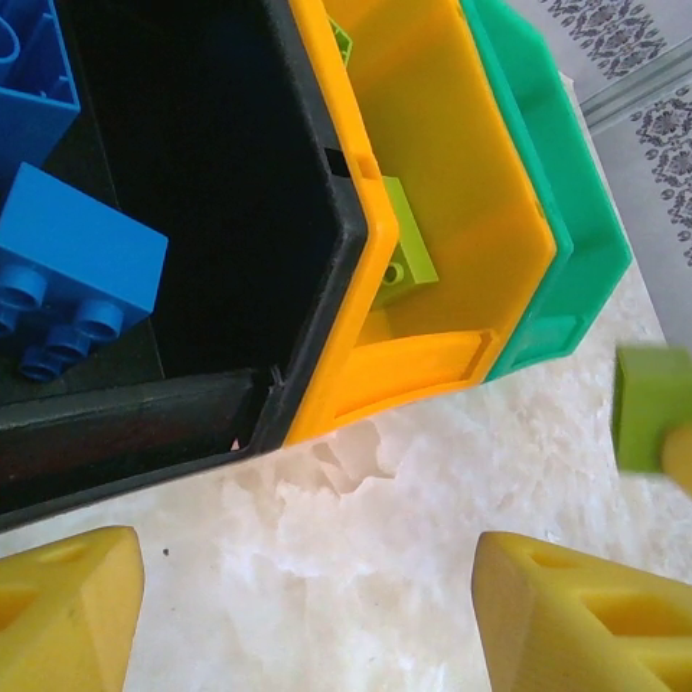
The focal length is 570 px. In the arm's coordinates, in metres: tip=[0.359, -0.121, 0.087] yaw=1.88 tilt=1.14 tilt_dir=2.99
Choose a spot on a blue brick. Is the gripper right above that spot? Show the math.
Blue brick: pixel (61, 280)
Where the gripper would land: (100, 588)
Error right in the picture ≈ -0.041 m
Error up in the picture ≈ 0.049 m
Picture right, in the arm's axes = (cos(yaw), sin(yaw)) = (cos(1.88), sin(1.88)) = (-0.304, 0.953)
Picture up, in the arm's axes = (-sin(yaw), cos(yaw)) = (-0.953, -0.304)
Move = error right × picture right + error up × picture up = -0.041 × (-0.304, 0.953) + 0.049 × (-0.953, -0.304) = (-0.034, -0.054) m
Goal = tip + move = (0.359, -0.121) + (-0.034, -0.054) = (0.325, -0.175) m
Distance to move = √((-0.034)² + (-0.054)²) = 0.064 m
Lined up (within 0.02 m)? 0.064 ≥ 0.02, so no
